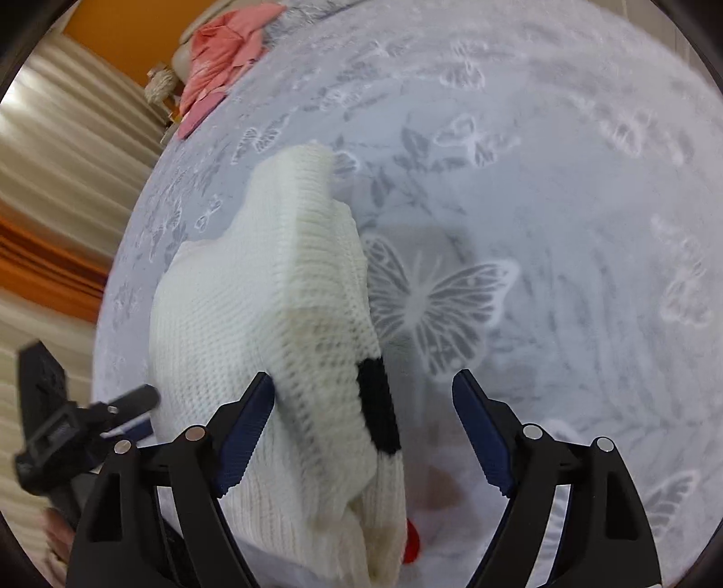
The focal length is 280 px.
Query: does the surface at (229, 289) sit further than 10 inches away from the lens
Yes or no?
Result: no
Query: Depth of the surface at (170, 221) from the viewer? In inches, please. Just the number.
Result: 17.9
Query: Is the surface at (252, 196) set back farther from the camera than the surface at (190, 492)? Yes or no?
Result: yes
Query: How far back from the lens is the surface at (443, 497)? In inches, please. Just the number.
Result: 5.0
Query: What distance is the surface at (438, 504) from the camera at? In inches, please. Just the number.
Result: 5.0
Query: How far off is the surface at (190, 284) from whoever took this picture? In inches, please. Just the number.
Result: 6.7
